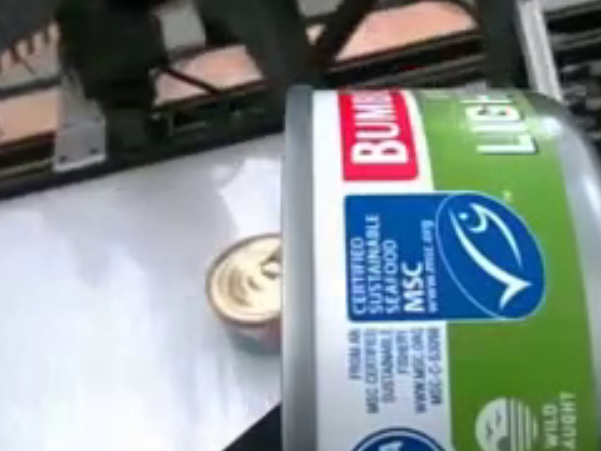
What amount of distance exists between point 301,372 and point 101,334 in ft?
1.955

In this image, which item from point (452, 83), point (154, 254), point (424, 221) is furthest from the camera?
point (452, 83)

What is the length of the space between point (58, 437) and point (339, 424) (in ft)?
1.815

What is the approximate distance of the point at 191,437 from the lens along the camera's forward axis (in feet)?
1.830

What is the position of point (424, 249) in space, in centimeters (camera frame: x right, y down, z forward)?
(1.2, 0.2, 7.9)

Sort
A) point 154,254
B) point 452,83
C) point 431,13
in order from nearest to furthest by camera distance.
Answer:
point 154,254 < point 452,83 < point 431,13

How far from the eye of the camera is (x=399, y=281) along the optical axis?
0.253 ft

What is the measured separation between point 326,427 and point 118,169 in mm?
749

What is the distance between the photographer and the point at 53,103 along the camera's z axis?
2.974 feet

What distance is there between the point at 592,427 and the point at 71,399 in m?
0.577

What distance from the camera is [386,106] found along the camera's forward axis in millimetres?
94

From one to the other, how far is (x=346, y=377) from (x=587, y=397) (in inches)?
0.90

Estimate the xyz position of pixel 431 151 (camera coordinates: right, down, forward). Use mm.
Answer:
(14, -8, 87)

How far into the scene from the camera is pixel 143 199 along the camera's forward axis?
2.503 feet

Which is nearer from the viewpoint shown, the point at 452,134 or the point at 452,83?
the point at 452,134

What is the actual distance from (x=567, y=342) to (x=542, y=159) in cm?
2.2

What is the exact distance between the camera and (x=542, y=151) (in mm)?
87

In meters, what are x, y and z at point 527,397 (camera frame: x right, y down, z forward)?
(0.021, 0.016, 0.074)

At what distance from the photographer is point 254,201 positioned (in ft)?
2.394

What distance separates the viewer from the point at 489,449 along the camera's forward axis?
0.072 m

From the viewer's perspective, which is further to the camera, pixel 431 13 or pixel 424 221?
pixel 431 13

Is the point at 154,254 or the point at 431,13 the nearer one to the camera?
the point at 154,254

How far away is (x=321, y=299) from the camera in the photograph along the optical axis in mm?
78
